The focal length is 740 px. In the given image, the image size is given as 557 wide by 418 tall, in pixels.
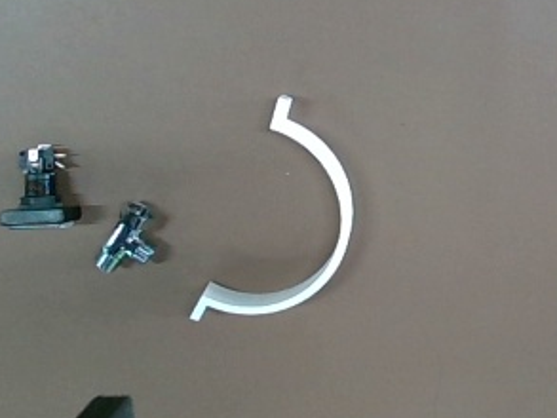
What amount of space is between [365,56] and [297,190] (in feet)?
0.400

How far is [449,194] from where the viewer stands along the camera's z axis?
0.582 meters

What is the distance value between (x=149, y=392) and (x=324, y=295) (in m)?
0.174

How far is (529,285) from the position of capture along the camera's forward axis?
0.590m

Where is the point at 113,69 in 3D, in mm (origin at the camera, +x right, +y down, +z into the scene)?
(-129, -111, 603)

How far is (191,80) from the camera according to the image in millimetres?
594

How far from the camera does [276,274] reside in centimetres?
62.4

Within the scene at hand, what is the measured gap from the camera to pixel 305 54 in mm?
574

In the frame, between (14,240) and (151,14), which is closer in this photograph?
(151,14)

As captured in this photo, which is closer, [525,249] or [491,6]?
[491,6]

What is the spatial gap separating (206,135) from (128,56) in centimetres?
8.7

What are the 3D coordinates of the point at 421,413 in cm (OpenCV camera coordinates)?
(12.2, 17.3, 63.4)

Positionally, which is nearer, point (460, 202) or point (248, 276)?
point (460, 202)

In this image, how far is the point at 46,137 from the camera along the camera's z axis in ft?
2.056

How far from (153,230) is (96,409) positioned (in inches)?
18.84

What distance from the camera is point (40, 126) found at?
0.625 metres

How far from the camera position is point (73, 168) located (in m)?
0.629
